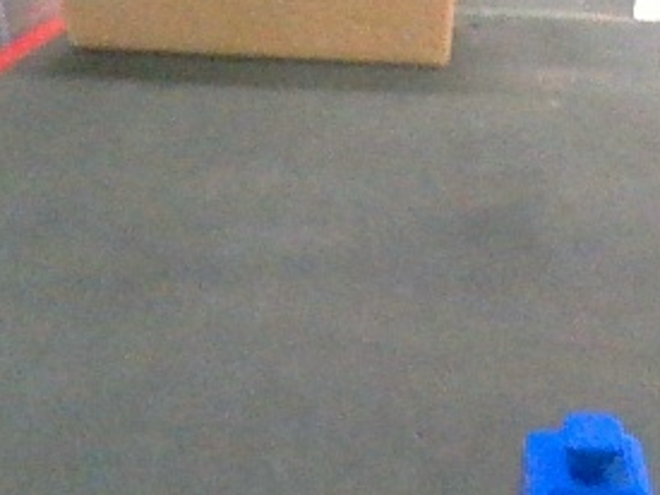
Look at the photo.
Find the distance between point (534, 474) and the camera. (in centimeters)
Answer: 34.5 centimeters
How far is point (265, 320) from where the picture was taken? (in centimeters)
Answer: 61.2 centimeters
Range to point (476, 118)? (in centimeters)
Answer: 100.4 centimeters
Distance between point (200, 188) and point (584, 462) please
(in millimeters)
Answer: 537 millimeters
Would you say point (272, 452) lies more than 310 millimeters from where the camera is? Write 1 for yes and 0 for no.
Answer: 1
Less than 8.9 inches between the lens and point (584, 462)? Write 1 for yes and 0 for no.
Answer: 0
